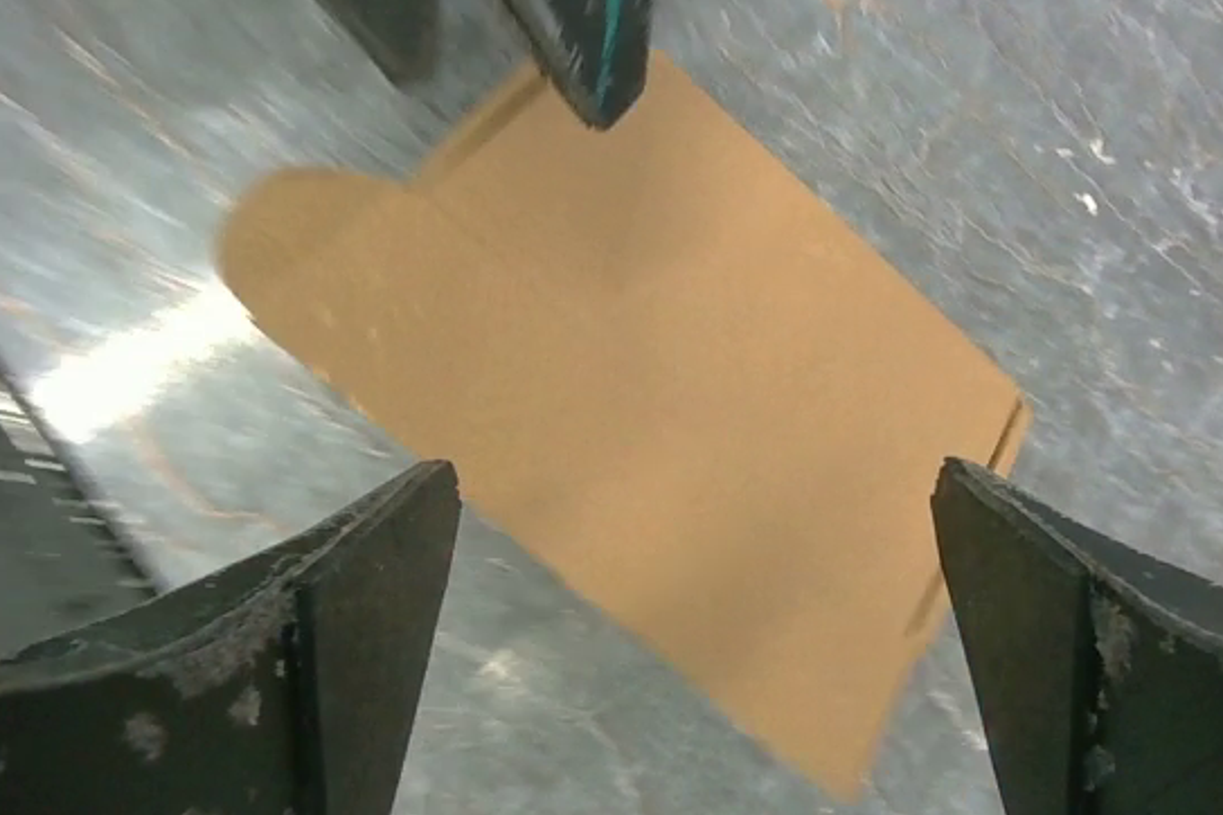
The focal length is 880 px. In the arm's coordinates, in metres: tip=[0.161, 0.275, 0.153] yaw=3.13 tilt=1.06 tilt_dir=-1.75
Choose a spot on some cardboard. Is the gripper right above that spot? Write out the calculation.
Cardboard: pixel (737, 352)
Where the gripper would land: (567, 498)
Offset right in the image: about 0.057 m
Offset up in the image: about 0.050 m
Image right, in the arm's axes = (cos(yaw), sin(yaw)) = (cos(3.13), sin(3.13)) = (-1.000, 0.012)
Image up, in the arm's axes = (-sin(yaw), cos(yaw)) = (-0.012, -1.000)
Move = offset right * image right + offset up * image up = 0.057 * (-1.000, 0.012) + 0.050 * (-0.012, -1.000) = (-0.058, -0.049) m
Goal = tip + move = (0.161, 0.275) + (-0.058, -0.049) = (0.103, 0.226) m
Length of the move = sqrt((-0.058)^2 + (-0.049)^2) = 0.076 m
Lined up (within 0.02 m)? 0.076 >= 0.02, so no
